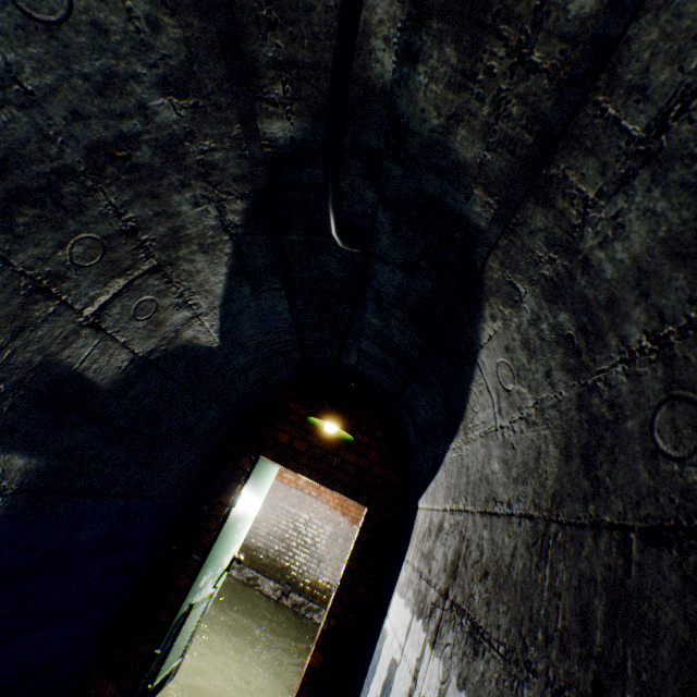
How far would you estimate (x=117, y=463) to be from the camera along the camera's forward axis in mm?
1849

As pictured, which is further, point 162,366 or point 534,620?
point 162,366

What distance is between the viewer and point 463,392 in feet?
5.53

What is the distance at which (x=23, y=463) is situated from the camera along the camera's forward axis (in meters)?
1.33

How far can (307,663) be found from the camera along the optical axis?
2.54 meters

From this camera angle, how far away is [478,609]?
1.14 meters

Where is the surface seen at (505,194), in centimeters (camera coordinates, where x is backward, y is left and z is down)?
(-95, -43, -42)

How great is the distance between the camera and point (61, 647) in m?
2.03

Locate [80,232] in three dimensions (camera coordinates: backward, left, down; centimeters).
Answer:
(-113, 87, -38)

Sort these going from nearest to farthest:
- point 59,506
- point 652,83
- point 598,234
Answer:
1. point 652,83
2. point 598,234
3. point 59,506

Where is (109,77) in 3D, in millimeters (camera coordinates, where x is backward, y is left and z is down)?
(-899, 617, -698)

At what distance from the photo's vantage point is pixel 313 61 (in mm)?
956

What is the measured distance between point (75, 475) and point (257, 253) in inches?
52.2

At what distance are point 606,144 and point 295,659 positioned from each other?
23.5 feet

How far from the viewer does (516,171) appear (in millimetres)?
889

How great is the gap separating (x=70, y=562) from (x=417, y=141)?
8.24ft

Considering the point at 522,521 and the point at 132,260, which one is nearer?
the point at 522,521

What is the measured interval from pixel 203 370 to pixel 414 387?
1.39 metres

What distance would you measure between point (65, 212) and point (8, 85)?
0.33 m

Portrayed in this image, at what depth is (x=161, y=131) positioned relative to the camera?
1059 mm

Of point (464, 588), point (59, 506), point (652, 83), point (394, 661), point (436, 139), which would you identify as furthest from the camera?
point (394, 661)

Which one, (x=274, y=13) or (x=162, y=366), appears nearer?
(x=274, y=13)

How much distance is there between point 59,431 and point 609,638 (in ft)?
6.05
